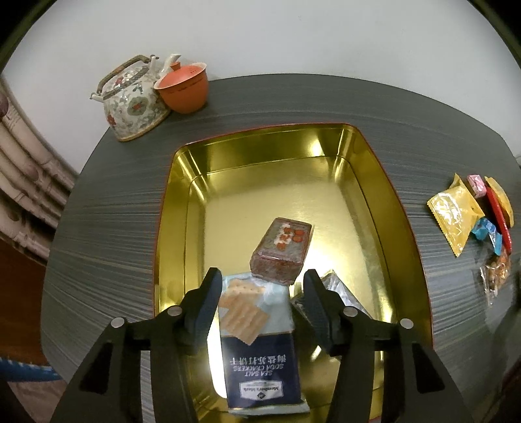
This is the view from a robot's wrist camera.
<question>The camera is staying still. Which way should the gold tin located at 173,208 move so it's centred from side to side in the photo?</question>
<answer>right</answer>
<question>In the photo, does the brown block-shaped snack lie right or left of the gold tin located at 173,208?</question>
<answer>right</answer>
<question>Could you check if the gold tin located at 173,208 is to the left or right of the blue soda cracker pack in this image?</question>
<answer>left</answer>
